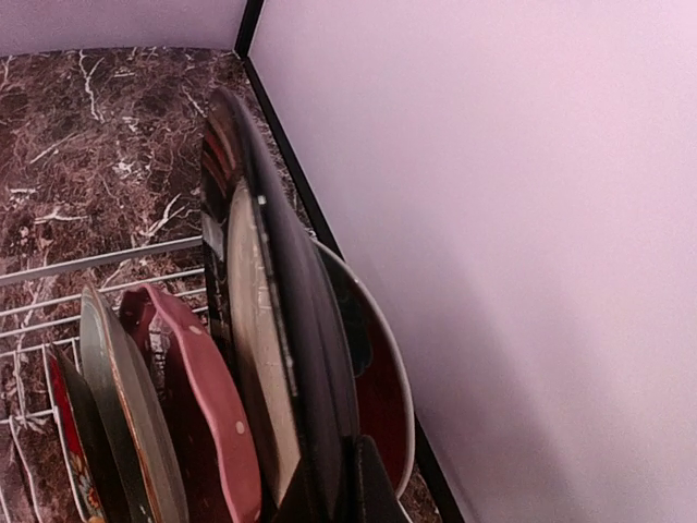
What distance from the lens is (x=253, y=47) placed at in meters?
0.73

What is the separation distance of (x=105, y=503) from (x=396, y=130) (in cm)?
41.0

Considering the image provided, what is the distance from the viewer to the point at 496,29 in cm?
25.9

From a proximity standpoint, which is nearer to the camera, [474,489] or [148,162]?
[474,489]

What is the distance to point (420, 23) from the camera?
0.33m

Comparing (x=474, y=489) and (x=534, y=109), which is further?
(x=474, y=489)

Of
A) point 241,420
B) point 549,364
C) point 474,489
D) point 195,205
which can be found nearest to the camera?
point 241,420

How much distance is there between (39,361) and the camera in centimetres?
26.7

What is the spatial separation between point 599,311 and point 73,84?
0.78 m

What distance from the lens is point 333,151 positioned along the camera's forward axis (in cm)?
50.1

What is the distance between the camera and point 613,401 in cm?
21.1

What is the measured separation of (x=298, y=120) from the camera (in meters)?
0.58

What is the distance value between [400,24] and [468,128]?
0.16m

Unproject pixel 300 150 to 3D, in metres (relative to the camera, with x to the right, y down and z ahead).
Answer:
(-0.061, -0.179, 0.578)

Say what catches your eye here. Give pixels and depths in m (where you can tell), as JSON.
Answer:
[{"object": "red plate", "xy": [381, 392]}, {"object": "pink plate", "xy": [207, 392], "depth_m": 0.151}]

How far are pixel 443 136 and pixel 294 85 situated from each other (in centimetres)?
34.6

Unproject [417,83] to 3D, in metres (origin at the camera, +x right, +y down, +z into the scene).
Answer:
(0.082, -0.186, 0.352)

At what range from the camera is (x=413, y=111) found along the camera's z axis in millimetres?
363
